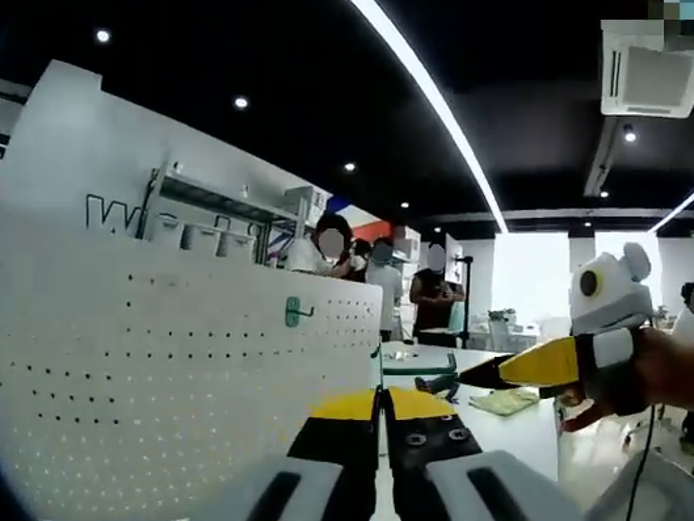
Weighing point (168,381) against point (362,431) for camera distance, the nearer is point (362,431).
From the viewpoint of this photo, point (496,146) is 2.9 m away.
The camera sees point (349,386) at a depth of 0.5 m.
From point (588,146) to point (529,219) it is 2.5 m.
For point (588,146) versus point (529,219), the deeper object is point (529,219).
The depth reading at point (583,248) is 4.0 m.
